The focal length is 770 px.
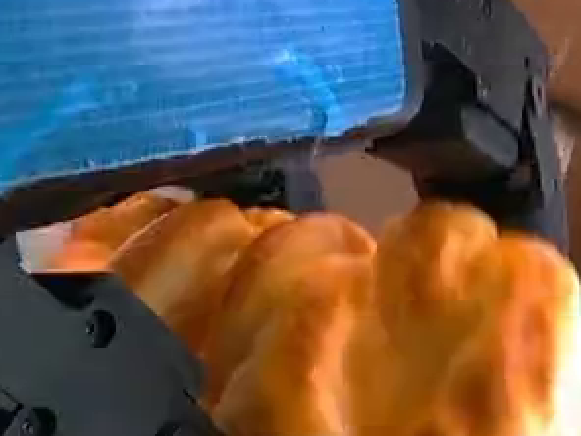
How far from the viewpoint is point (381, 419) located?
11.4 centimetres

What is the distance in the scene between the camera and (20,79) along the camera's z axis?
0.196 ft

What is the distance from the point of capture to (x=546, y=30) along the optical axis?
6.312ft

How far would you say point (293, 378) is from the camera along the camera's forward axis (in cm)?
11.3

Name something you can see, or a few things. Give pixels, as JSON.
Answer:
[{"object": "bread", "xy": [389, 370]}]
